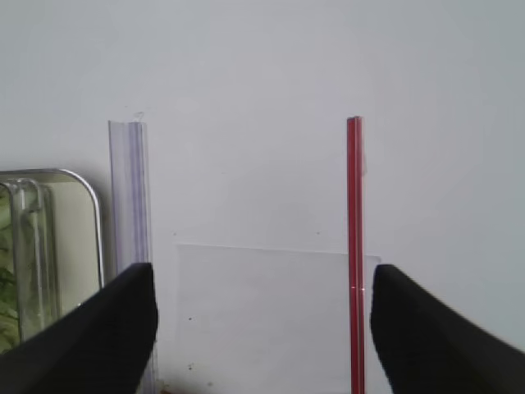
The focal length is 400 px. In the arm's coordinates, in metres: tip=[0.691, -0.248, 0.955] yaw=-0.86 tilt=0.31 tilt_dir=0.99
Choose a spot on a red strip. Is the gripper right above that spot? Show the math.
Red strip: pixel (355, 245)
Spot straight below the gripper: (284, 208)
Error right in the image: about 0.055 m
Error up in the image: about -0.029 m
Image right, in the arm's axes = (cos(yaw), sin(yaw)) = (cos(-0.86), sin(-0.86)) = (0.652, -0.758)
Image up, in the arm's axes = (-sin(yaw), cos(yaw)) = (0.758, 0.652)
Move = error right * image right + error up * image up = 0.055 * (0.652, -0.758) + (-0.029) * (0.758, 0.652) = (0.014, -0.061) m
Target = tip + move = (0.691, -0.248) + (0.014, -0.061) = (0.705, -0.309) m
Length of the move = sqrt(0.014^2 + (-0.061)^2) = 0.063 m
Lined up (within 0.02 m)? 0.063 >= 0.02, so no
